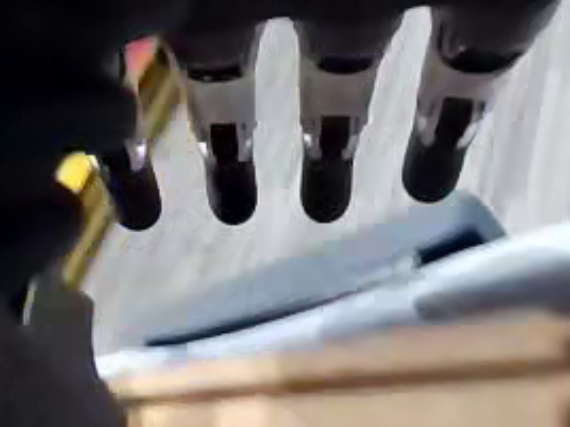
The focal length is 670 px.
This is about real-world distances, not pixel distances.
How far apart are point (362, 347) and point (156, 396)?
0.121 feet

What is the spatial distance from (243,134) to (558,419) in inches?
3.48

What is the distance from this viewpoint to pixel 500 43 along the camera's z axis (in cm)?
11.9

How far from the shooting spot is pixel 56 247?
0.07 meters

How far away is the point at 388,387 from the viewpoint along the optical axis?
3.87 inches

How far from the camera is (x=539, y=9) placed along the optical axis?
0.11m

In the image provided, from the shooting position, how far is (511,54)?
123 mm

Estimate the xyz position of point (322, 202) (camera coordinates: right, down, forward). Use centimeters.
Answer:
(1.0, -0.3, 18.5)

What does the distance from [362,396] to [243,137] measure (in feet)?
0.25

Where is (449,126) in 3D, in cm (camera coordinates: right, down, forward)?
(3.4, -1.8, 15.0)

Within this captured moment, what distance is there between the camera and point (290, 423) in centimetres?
10.0

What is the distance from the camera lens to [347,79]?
0.15 m

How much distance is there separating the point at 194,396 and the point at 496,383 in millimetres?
48

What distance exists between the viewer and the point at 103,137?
0.07 metres

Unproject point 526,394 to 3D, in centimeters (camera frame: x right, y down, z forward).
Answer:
(3.7, 2.8, 10.3)

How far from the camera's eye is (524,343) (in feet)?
0.36

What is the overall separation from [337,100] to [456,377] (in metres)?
0.07
